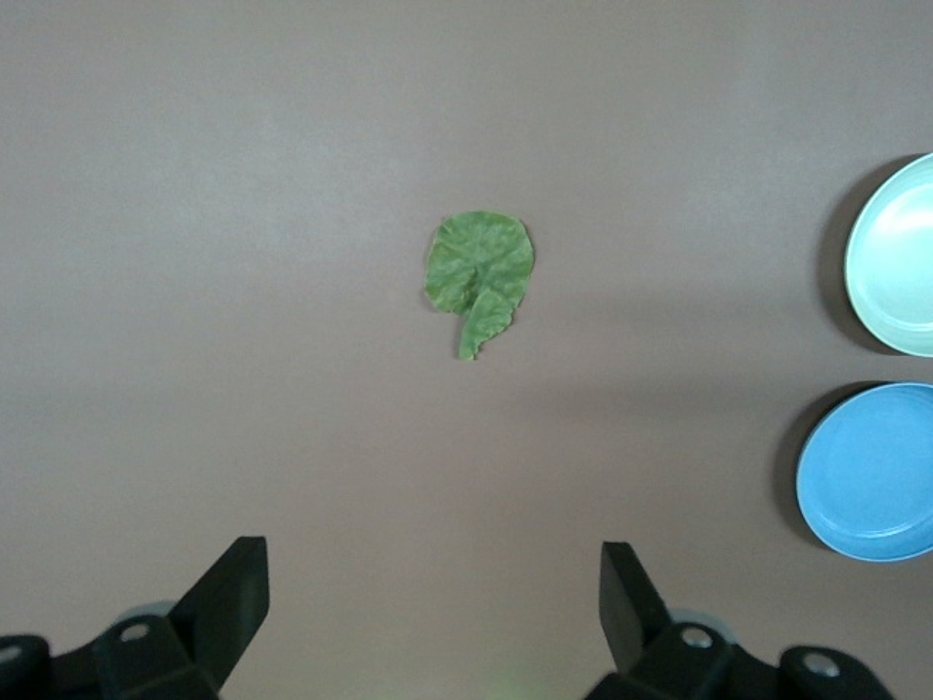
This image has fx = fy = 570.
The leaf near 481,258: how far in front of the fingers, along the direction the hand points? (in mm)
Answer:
Roughly 410 millimetres.
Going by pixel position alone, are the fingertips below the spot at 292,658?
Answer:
No.
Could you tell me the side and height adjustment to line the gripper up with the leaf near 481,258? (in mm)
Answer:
Right: 20 millimetres and up: 123 millimetres.
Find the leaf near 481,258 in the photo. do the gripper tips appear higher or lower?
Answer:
Lower.
